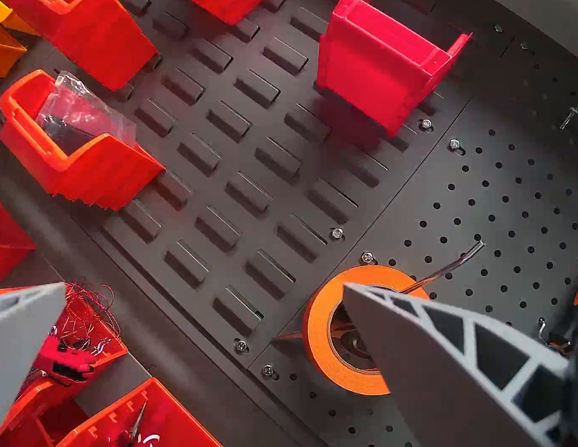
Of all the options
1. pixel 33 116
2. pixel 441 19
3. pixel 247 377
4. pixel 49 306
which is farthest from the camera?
pixel 441 19

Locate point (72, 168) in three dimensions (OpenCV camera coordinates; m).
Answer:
(-0.170, -0.041, 0.299)

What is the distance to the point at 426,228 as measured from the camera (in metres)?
0.439

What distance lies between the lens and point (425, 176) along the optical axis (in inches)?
17.54

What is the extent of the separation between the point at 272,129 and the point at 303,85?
6.2cm

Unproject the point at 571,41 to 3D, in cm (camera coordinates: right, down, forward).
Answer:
(41.3, -25.1, 56.2)

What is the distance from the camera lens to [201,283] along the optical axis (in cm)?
43.8

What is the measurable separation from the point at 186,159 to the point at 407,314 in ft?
1.313

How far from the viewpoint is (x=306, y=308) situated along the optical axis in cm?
40.7

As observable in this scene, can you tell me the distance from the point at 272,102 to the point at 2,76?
370 mm

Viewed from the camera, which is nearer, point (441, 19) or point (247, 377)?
point (247, 377)

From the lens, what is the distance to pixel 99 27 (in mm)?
356

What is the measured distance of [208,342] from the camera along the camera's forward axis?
1.421 ft

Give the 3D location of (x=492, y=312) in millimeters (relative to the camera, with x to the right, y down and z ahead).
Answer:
(202, 89, 427)

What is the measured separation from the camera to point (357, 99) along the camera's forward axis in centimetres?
41.7

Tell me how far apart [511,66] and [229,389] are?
464 millimetres

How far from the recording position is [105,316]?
0.437 meters

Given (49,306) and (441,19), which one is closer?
(49,306)

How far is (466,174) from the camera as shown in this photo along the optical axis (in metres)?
0.445

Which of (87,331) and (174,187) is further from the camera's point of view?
(174,187)

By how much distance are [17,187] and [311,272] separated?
37.7 cm

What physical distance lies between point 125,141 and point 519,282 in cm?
42.6

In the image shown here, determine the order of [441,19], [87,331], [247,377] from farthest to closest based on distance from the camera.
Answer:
[441,19] > [247,377] > [87,331]
